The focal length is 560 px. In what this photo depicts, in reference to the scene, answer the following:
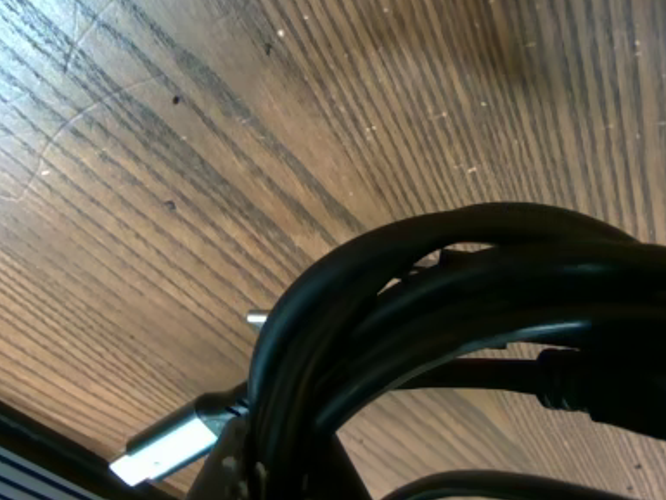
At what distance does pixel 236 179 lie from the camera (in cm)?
16.7

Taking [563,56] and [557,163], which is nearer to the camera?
[563,56]

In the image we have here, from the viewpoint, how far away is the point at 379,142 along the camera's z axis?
159 millimetres

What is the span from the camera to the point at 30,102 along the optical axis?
14.5 centimetres

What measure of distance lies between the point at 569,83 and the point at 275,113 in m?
0.076

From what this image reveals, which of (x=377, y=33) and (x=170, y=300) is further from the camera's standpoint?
(x=170, y=300)

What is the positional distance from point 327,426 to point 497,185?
0.364 ft

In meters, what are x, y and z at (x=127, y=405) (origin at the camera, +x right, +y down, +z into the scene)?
(-0.098, 0.074, 0.260)

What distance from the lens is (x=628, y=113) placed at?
0.156 metres

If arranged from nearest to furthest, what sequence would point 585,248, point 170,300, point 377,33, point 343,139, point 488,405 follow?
1. point 585,248
2. point 377,33
3. point 343,139
4. point 170,300
5. point 488,405

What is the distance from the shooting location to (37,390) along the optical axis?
0.816 ft

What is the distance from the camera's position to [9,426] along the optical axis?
257mm

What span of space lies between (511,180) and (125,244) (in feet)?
0.409

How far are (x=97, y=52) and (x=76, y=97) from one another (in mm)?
15

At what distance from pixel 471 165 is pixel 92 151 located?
110 millimetres

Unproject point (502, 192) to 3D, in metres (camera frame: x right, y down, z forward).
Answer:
(0.051, -0.017, 0.174)

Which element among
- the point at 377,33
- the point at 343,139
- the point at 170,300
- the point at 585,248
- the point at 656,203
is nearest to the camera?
the point at 585,248

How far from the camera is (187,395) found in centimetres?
25.5

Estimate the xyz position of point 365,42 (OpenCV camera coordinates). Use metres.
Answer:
(0.008, -0.051, 0.138)

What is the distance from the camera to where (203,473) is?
71 millimetres

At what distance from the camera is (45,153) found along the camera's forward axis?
157 mm

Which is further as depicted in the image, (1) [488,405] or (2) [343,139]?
(1) [488,405]

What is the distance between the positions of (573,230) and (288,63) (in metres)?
0.081
